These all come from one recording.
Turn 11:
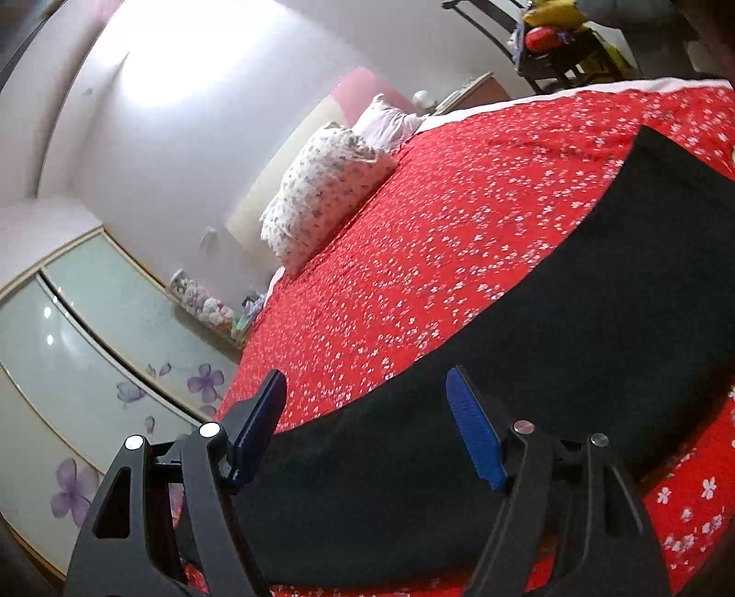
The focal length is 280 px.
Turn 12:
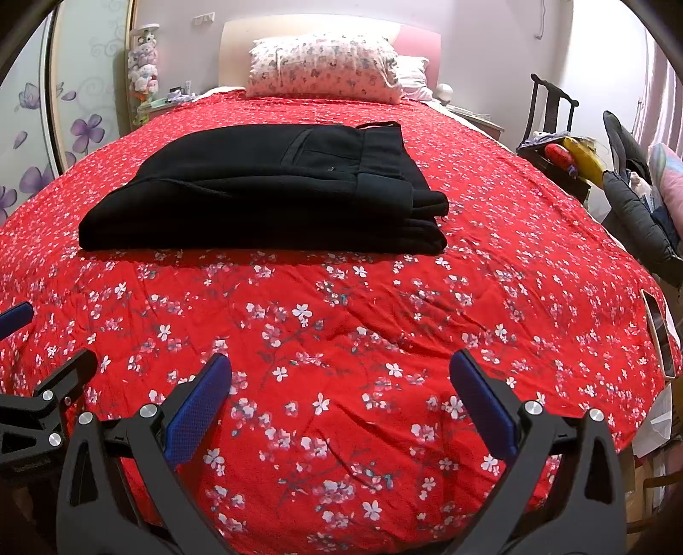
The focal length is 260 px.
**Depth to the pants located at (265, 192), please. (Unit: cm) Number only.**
16.0

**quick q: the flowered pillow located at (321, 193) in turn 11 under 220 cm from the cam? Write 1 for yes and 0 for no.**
1

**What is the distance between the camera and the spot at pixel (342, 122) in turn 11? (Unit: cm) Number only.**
152.0

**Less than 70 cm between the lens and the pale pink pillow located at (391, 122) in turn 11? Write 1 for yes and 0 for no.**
0

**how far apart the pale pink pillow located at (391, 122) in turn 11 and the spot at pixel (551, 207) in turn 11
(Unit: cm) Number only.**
142.6

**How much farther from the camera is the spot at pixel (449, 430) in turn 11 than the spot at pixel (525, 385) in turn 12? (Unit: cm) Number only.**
5.2

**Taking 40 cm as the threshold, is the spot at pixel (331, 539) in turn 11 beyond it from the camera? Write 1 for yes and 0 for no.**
0

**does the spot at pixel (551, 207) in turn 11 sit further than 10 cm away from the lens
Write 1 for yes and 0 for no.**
1

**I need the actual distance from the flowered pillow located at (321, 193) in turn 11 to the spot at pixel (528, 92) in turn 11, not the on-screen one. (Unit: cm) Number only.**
151.2

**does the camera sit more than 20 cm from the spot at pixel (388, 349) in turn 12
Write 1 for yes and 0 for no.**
0

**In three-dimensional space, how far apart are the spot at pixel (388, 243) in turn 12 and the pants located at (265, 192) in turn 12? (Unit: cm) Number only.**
9.3

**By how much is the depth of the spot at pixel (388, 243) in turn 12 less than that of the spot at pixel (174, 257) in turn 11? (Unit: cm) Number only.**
187.0

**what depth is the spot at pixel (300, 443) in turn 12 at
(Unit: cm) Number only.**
9.8

